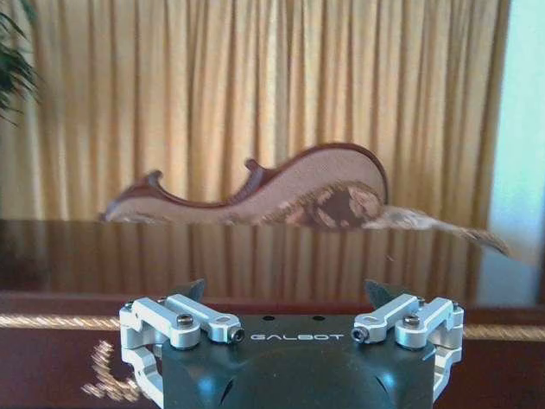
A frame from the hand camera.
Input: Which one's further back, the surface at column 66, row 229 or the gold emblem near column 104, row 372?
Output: The surface at column 66, row 229.
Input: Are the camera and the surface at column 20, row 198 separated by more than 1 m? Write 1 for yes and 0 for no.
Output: 1
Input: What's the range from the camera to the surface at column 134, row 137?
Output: 2.5 m.
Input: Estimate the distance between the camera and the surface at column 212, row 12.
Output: 2.4 m.
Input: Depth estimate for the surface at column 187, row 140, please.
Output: 2.4 m.
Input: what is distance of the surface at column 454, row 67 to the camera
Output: 2.5 m.
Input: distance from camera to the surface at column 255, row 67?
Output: 2.4 m.
